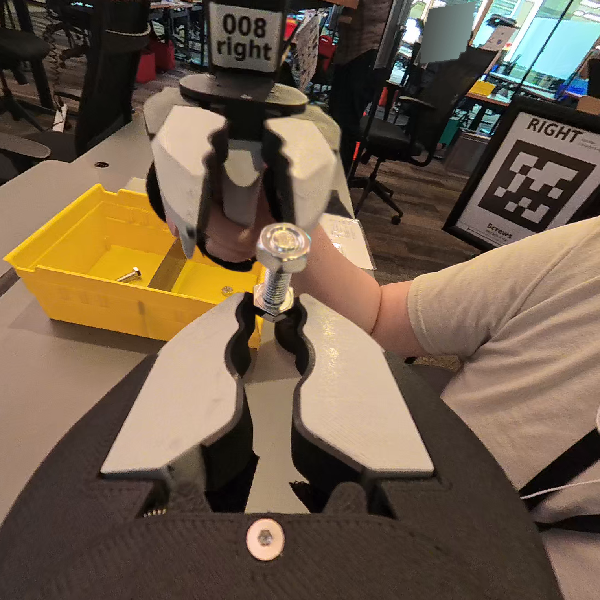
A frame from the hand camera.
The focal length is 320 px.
Q1. Give me the range from the camera to the silver bolt located at (277, 268).
[A] 62 millimetres
[B] 105 millimetres
A1. B

Q2. Distance from the silver bolt located at (277, 268) to the yellow bin located at (94, 300)?
[A] 233 millimetres
[B] 351 millimetres
A2. B

Q3. Tell me the distance from the viewpoint to the yellow bin located at (94, 300).
[A] 658 millimetres
[B] 198 millimetres
[C] 361 millimetres
[D] 108 millimetres
A3. C

Q4. Which of the two, the point at (590, 438) or the point at (407, 351), is further from the camera?
[A] the point at (590, 438)
[B] the point at (407, 351)
A4. B

